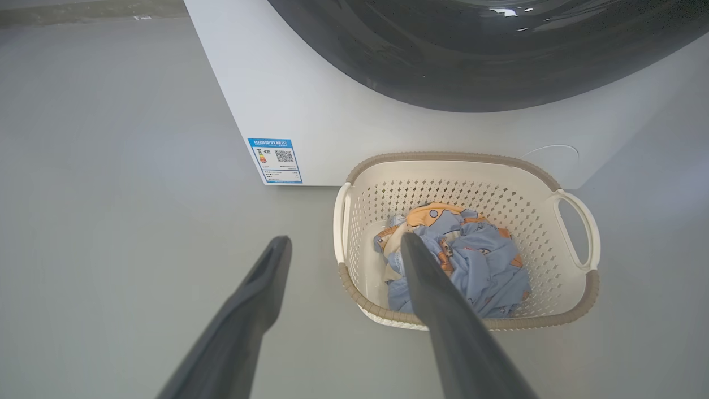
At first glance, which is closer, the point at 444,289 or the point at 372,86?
the point at 444,289

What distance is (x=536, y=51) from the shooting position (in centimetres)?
24.8

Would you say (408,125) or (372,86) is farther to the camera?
(408,125)

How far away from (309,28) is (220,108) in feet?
1.49

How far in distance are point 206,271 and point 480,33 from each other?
1.535ft

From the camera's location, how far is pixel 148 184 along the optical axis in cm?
51.5

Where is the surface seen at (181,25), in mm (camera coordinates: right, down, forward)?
(-526, -530, 814)

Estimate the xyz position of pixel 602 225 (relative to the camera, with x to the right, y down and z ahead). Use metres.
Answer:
(0.426, 0.045, 0.469)

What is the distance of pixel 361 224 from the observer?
1.374ft

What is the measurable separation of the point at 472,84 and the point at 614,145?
11.45 inches

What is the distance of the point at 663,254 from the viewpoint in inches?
17.24

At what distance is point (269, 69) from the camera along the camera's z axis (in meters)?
0.31

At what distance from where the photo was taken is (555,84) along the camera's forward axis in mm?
270

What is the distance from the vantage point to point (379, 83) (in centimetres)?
28.6

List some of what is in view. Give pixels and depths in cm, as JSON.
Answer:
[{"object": "white washing machine", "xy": [310, 108], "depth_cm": 35.3}, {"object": "cream basket", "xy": [457, 157], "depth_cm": 38.4}, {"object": "black washing machine door", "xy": [479, 63], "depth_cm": 25.9}, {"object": "blue label sticker", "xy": [275, 160], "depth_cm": 44.1}, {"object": "round cap", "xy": [549, 151], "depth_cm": 41.0}, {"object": "clothes", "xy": [479, 266], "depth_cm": 32.3}]

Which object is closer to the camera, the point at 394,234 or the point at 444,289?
the point at 444,289

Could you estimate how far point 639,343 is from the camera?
0.37 metres

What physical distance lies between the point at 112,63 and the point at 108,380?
0.78 m
